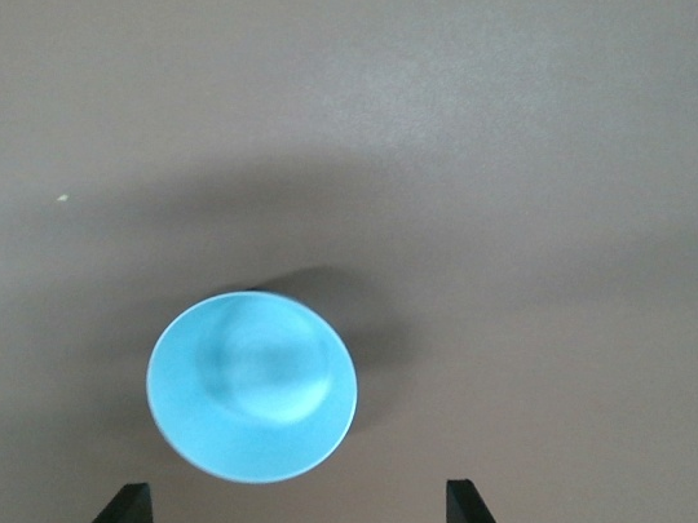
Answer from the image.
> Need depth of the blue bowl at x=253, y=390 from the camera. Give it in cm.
33.4
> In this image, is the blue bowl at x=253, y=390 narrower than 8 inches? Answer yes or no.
Yes
